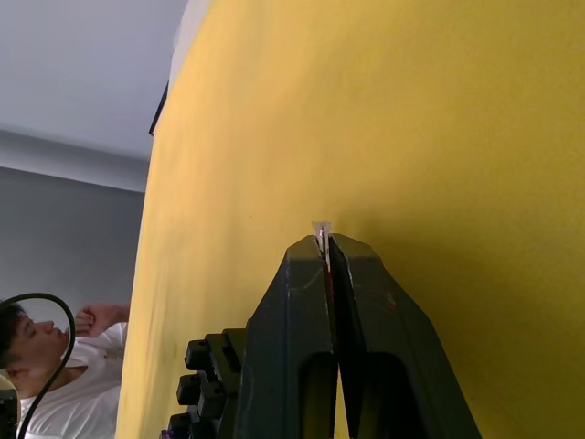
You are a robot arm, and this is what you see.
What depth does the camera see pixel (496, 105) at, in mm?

81 mm, roughly.

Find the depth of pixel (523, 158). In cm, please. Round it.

It's 8 cm away.

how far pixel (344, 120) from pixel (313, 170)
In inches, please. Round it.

Close to 1 in.

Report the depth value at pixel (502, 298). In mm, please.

Around 74 mm.

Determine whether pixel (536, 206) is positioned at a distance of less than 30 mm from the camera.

No

